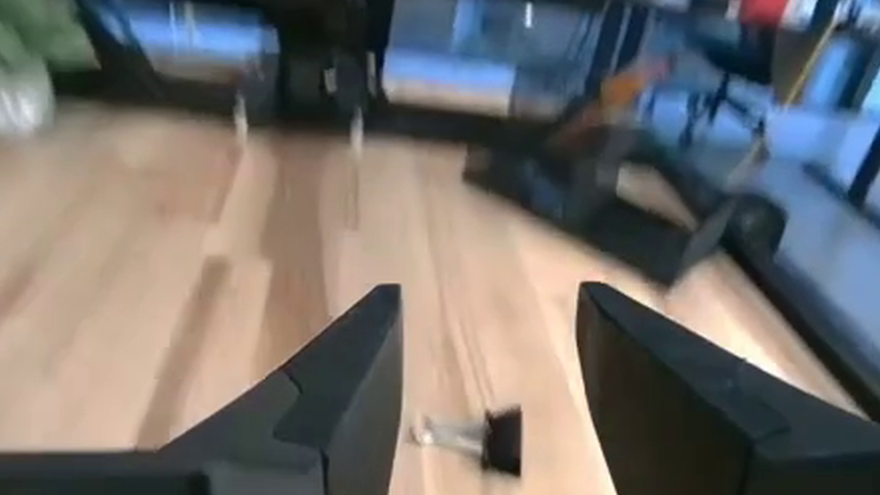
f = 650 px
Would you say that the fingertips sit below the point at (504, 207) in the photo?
Yes.
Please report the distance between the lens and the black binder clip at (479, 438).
The camera is 12.8 in from the black binder clip at (479, 438).
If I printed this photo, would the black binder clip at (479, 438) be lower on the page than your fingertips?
Yes.
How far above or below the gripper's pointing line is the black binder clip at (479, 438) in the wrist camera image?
You need 6.8 in down.
